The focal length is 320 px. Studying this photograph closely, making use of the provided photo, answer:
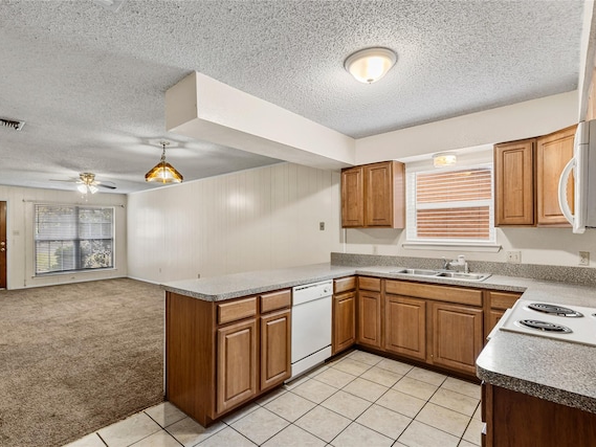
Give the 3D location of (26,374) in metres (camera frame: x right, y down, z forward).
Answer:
(-2.60, 1.44, 3.05)

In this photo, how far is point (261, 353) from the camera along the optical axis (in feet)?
8.30

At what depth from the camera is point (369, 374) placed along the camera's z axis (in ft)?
9.88

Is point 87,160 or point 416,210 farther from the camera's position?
point 87,160

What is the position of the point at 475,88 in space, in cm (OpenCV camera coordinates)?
(141, -108, 257)

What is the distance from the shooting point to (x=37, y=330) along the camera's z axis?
4.41m

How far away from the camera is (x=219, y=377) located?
87.0 inches

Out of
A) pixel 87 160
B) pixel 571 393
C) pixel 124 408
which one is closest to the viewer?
pixel 571 393

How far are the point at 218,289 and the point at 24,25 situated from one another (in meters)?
1.92

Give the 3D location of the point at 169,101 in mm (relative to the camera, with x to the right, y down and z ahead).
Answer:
(-1025, -974, 2544)

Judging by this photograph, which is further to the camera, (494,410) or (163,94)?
(163,94)

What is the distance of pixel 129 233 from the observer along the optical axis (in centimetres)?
901

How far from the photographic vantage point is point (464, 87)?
2.55m

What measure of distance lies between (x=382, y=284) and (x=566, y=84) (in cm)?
223

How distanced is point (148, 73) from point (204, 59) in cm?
50

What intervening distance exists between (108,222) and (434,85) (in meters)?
9.06

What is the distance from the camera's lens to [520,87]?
2551 millimetres

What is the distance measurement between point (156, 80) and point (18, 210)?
7.52 m

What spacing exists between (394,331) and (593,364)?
2.26 metres

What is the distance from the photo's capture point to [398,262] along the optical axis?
12.3 feet

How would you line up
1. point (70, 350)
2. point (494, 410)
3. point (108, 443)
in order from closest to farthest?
1. point (494, 410)
2. point (108, 443)
3. point (70, 350)

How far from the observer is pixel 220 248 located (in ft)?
20.2
